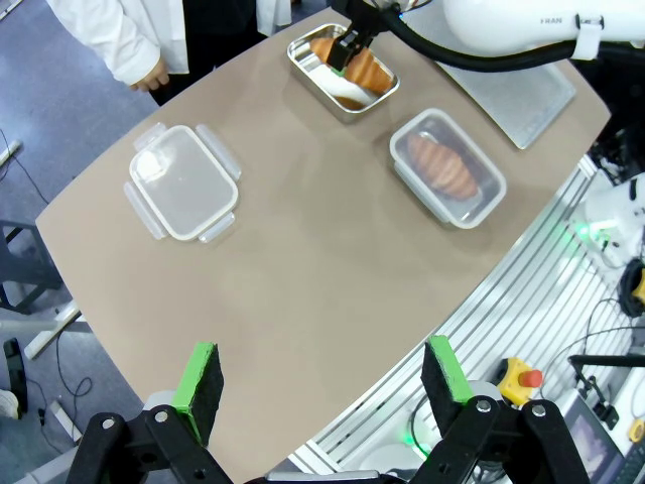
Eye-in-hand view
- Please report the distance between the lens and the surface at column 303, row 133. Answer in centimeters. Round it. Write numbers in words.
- Sixty centimetres.
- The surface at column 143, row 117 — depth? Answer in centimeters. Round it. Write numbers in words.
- One hundred fifty-one centimetres.
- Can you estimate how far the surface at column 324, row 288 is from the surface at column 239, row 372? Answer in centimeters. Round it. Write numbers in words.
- Eighteen centimetres.
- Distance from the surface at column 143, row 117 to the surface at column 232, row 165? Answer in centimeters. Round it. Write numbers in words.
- One hundred twenty-seven centimetres.
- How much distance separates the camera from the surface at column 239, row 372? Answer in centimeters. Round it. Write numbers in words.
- Fifty-two centimetres.
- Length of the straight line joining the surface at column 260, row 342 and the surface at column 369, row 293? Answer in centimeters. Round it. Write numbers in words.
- Eighteen centimetres.
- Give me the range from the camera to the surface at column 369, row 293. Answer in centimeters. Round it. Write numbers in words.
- Fifty-six centimetres.
